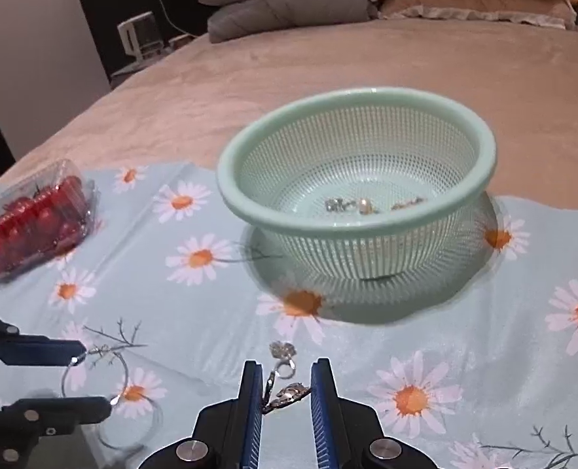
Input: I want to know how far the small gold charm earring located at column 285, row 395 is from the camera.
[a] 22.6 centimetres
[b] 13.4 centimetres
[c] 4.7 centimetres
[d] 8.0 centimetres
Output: [a] 22.6 centimetres
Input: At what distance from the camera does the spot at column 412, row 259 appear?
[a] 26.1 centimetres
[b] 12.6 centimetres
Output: [a] 26.1 centimetres
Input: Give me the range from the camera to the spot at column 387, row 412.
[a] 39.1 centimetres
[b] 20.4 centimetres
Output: [b] 20.4 centimetres
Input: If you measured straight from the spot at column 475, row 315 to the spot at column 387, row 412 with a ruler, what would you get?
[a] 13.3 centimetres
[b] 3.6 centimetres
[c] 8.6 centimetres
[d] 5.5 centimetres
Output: [c] 8.6 centimetres
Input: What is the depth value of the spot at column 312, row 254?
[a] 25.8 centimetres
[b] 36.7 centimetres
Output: [a] 25.8 centimetres
